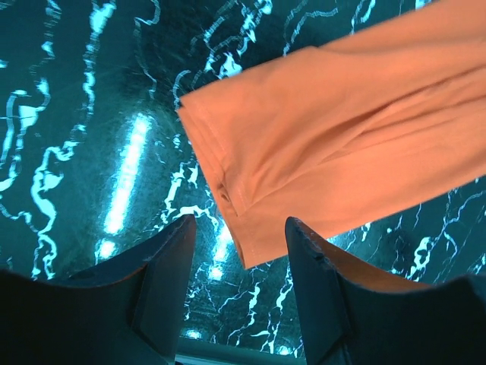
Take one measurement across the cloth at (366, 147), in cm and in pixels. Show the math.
Real span ≈ 20.2 cm
Opposite edges: (327, 44), (391, 214)
Span in the image = sqrt((391 - 327)^2 + (214 - 44)^2) = 182 px
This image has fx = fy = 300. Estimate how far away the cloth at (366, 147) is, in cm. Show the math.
Distance = focal length * real span / span in the image = 300 * 20.2 / 182 = 33.3 cm
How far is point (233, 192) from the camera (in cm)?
30.6
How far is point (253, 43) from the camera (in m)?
0.283
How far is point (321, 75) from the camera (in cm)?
29.6
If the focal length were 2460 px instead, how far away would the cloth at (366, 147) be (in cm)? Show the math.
Distance = focal length * real span / span in the image = 2460 * 20.2 / 182 = 273.0 cm
